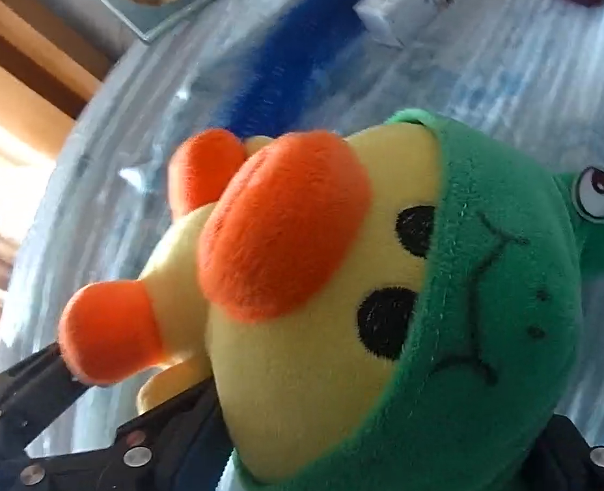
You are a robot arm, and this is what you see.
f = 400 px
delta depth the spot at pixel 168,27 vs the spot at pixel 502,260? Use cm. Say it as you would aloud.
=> forty-eight centimetres
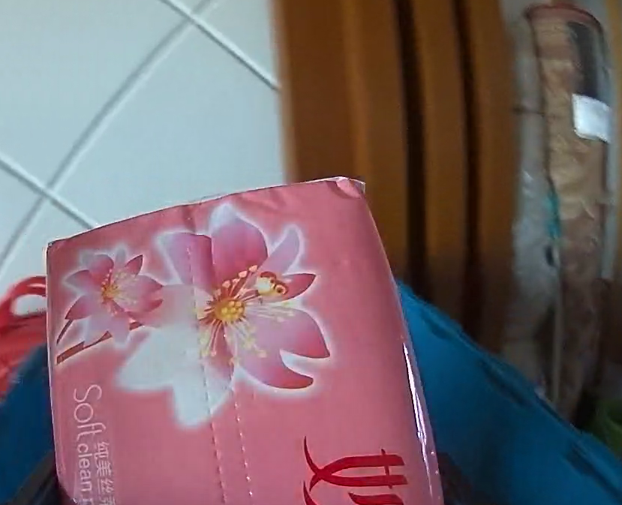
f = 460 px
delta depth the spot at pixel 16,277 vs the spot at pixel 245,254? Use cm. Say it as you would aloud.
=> sixty centimetres
